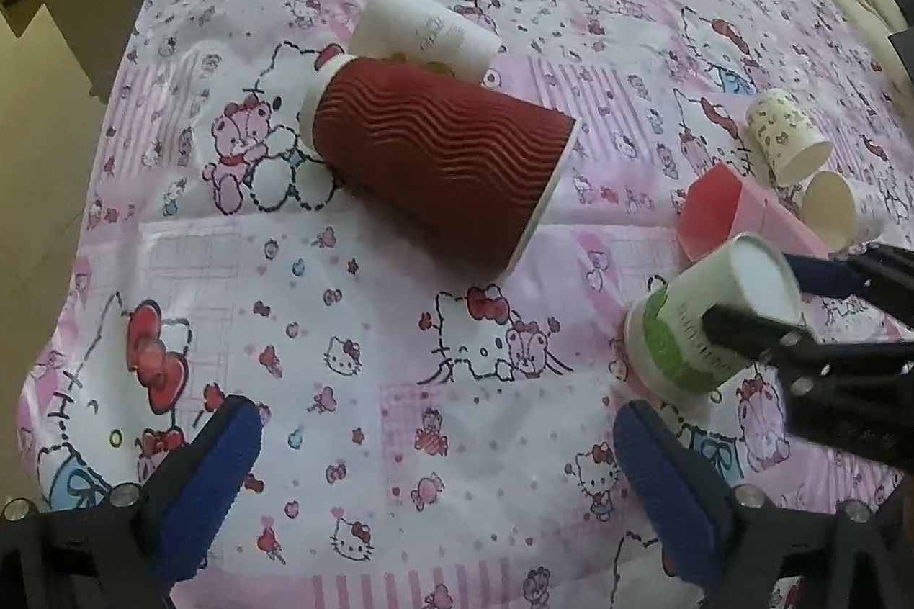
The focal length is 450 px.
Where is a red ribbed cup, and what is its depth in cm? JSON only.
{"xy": [462, 155], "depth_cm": 18.2}
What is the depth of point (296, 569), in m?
0.146
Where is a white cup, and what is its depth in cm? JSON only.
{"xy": [402, 26], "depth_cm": 22.5}
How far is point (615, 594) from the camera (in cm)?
16.7
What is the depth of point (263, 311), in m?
0.201
